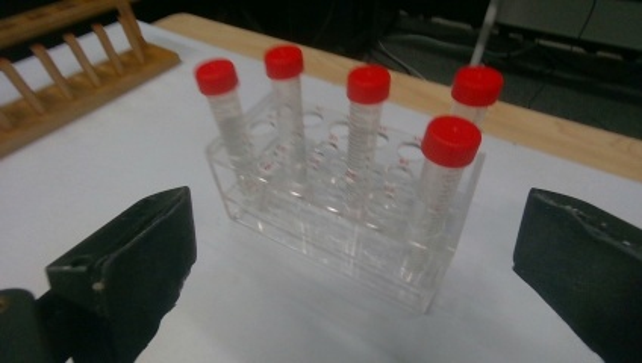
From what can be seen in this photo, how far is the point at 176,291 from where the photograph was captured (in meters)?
0.077

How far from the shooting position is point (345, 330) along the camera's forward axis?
0.199 metres

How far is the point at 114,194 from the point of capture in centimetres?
28.0

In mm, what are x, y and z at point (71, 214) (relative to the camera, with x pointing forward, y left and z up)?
(266, 202, -27)

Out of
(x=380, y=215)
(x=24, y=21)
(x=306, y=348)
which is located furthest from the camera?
(x=24, y=21)

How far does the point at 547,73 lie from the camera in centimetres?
154.8

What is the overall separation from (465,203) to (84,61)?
392 mm

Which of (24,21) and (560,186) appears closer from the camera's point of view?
(560,186)

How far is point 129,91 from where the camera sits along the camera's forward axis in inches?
15.30

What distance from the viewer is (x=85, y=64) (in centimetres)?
34.6

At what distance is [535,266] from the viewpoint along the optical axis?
8.1cm

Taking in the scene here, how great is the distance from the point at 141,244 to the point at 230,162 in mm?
139

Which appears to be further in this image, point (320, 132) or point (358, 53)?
point (358, 53)

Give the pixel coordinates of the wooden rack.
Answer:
[76, 71]

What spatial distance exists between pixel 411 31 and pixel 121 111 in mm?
1888

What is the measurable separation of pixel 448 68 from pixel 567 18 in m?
0.478

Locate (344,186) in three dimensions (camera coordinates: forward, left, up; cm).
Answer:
(18.5, -1.3, -0.3)

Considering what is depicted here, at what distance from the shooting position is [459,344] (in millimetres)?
191
